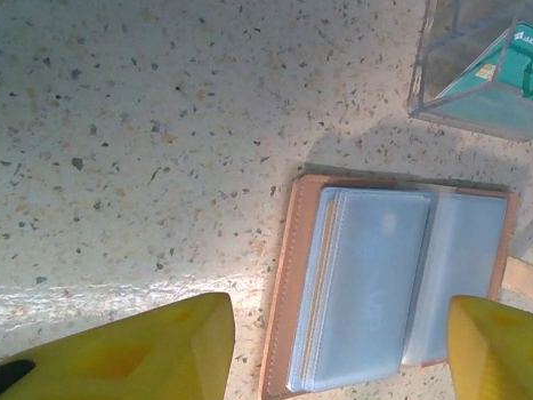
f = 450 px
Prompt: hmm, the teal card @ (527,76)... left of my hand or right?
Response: right

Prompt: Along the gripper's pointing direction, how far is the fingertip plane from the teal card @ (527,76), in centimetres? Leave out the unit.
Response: 14.4

